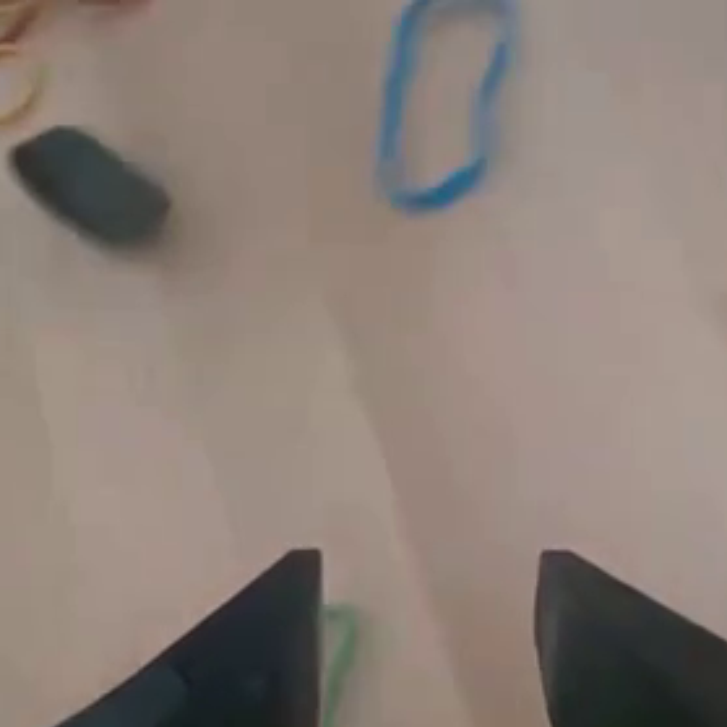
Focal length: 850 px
- the small dark block at pixel [97, 194] longest dimension: 5 centimeters
- camera range to the small dark block at pixel [97, 194]: 25 centimeters
